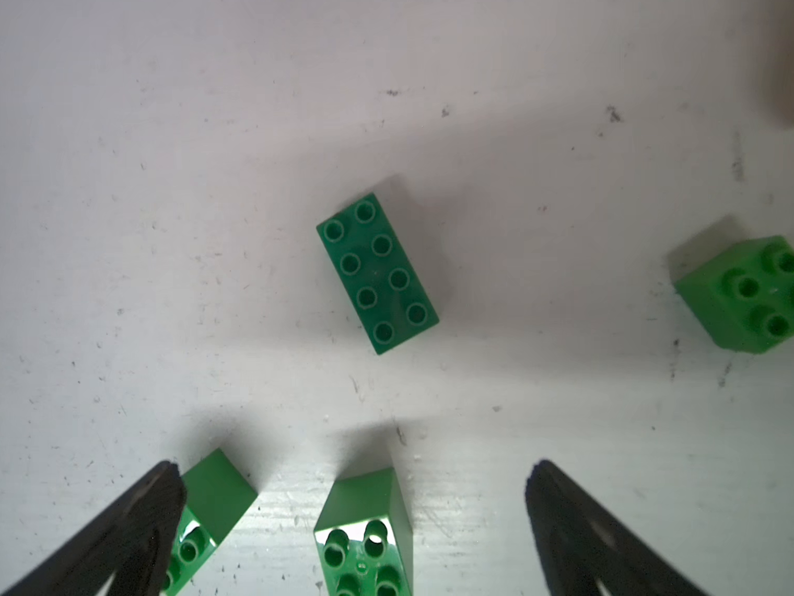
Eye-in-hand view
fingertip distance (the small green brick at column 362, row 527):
0.06 m
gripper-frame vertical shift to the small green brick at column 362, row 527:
down by 0.05 m
